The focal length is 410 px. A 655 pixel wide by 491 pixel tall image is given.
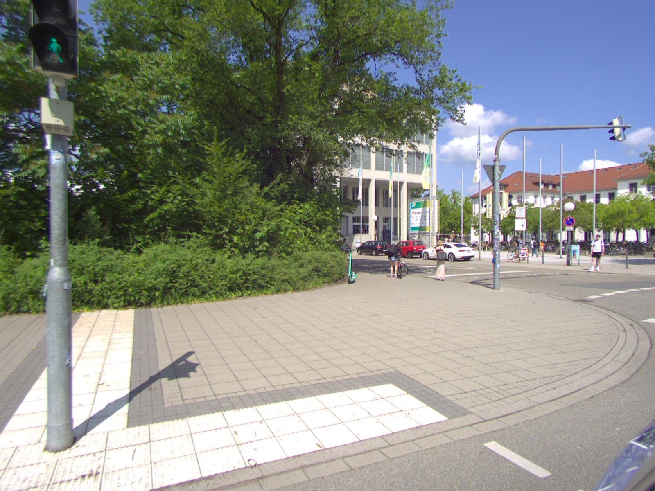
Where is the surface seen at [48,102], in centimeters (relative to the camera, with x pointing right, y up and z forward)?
(-197, 97, 281)

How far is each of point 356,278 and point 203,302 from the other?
7807mm

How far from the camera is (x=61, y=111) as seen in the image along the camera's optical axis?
2833mm

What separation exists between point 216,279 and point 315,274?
13.3ft

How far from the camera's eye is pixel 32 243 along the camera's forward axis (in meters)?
8.74

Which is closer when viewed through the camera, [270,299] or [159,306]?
[159,306]

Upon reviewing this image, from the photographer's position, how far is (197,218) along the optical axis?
35.2 ft

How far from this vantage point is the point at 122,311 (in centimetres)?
770

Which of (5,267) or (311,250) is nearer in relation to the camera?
(5,267)

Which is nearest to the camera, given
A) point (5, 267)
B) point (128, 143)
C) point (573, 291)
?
point (5, 267)

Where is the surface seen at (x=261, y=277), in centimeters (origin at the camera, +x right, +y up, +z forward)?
(-166, -77, 1021)

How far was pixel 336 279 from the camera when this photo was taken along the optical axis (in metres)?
14.1

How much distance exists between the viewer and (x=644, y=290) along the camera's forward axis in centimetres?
1234

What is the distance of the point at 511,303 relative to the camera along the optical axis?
995 centimetres

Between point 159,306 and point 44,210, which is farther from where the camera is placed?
point 44,210

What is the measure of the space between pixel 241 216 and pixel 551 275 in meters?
13.9

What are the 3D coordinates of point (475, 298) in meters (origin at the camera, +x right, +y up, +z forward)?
(3.83, -1.32, 10.71)

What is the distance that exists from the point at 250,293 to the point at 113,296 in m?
3.03

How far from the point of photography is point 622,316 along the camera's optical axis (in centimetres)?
858

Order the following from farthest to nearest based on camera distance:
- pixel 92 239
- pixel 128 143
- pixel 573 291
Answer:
pixel 573 291, pixel 128 143, pixel 92 239

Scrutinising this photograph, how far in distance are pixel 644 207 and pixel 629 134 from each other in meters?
31.9

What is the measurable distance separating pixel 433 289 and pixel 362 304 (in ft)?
13.5

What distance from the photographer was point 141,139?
9891mm
